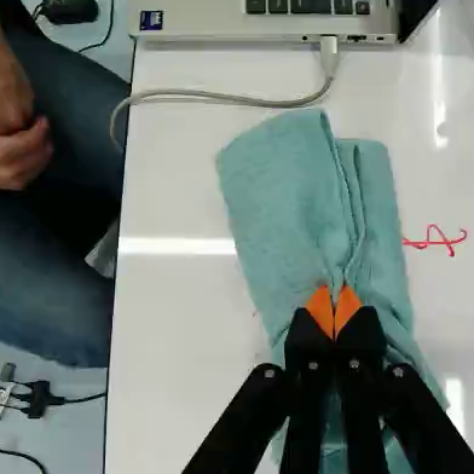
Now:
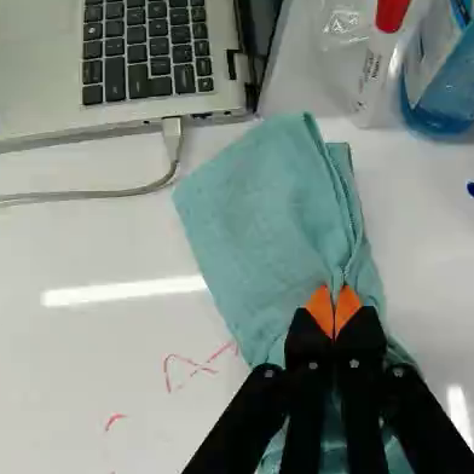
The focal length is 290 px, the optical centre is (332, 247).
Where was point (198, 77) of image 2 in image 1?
[356, 1]
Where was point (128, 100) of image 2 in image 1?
[290, 14]
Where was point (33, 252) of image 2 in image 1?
[191, 147]
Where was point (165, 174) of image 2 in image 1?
[317, 91]
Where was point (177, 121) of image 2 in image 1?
[333, 40]
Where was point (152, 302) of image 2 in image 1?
hidden
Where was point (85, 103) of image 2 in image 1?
[248, 11]
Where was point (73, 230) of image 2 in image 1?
[229, 132]
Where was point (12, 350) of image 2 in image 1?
[169, 233]
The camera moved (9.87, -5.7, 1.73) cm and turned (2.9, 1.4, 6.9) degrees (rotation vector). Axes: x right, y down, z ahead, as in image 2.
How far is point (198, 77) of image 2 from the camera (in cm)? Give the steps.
In image 1: (356, 1)
Lens distortion: small
Corrected for the turn = (356, 1) rotated by (-2.9, -1.4, -6.9) degrees = (320, 25)
Parallax in x = 320 - 198 = 122 px
Pixels from centre = 320 - 332 = -12 px
Depth = (focal length × move right - pixels from centre × move ahead) / parallax = (290 × 9.87 - (-12) × 1.73) / 122 = (2862.3 - (-20.76)) / 122 = 2883.06 / 122 = 23.6 cm
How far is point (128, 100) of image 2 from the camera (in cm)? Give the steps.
In image 1: (290, 14)
Lens distortion: small
Corrected for the turn = (290, 14) rotated by (-2.9, -1.4, -6.9) degrees = (258, 43)
Parallax in x = 258 - 128 = 130 px
Pixels from centre = 258 - 332 = -74 px
Depth = (focal length × move right - pixels from centre × move ahead) / parallax = (290 × 9.87 - (-74) × 1.73) / 130 = (2862.3 - (-128.02)) / 130 = 2990.32 / 130 = 23.0 cm
